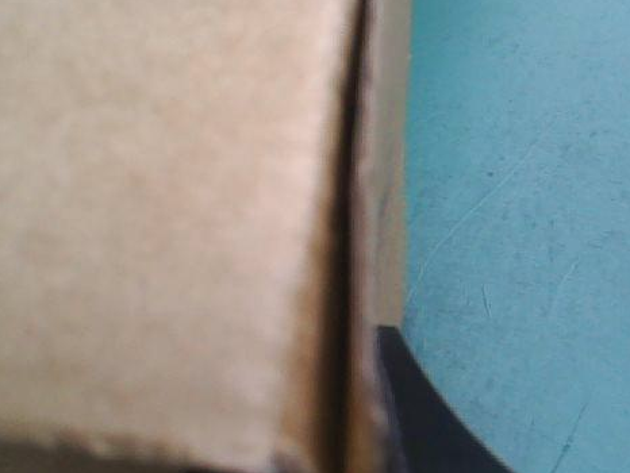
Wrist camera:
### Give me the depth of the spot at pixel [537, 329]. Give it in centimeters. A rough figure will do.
About 24 centimeters

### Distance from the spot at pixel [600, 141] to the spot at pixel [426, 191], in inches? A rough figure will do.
About 3 inches

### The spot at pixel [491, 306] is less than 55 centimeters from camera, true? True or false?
True

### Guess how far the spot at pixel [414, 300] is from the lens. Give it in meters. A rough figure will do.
About 0.25 meters

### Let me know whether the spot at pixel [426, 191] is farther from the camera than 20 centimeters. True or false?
True

